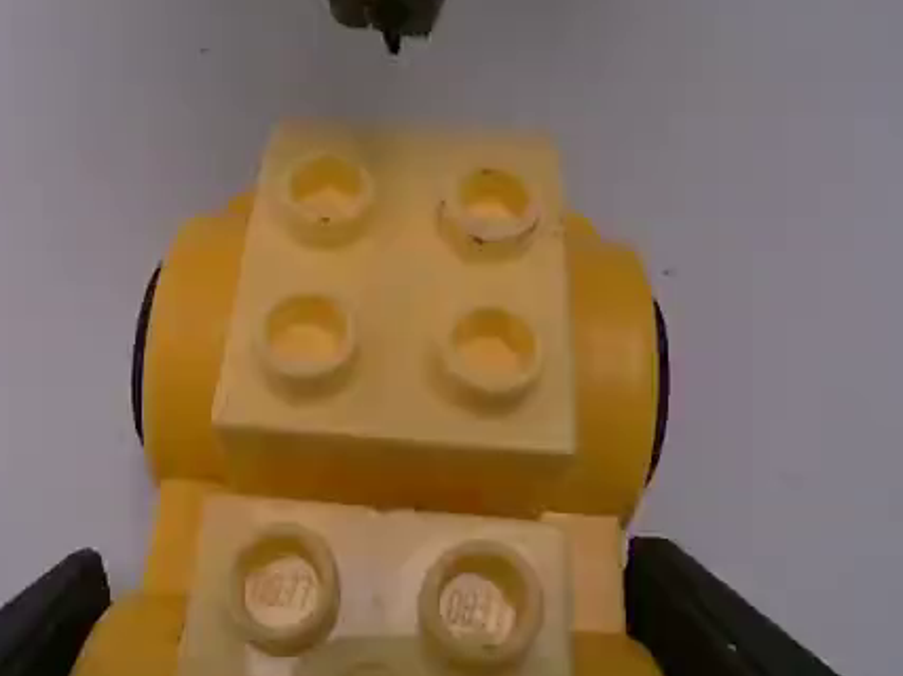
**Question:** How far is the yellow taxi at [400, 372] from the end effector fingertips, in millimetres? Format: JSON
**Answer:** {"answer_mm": 34}

